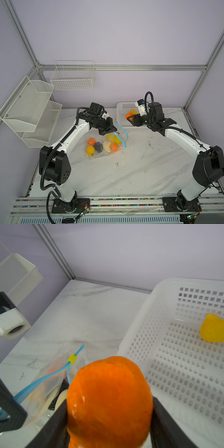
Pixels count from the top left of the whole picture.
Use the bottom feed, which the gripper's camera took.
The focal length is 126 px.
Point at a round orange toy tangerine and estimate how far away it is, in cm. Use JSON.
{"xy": [109, 398], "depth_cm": 7.5}
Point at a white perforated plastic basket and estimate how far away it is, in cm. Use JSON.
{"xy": [143, 332], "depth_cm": 28.6}
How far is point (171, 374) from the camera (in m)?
0.293
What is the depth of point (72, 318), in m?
0.527
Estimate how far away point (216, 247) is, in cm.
26.6
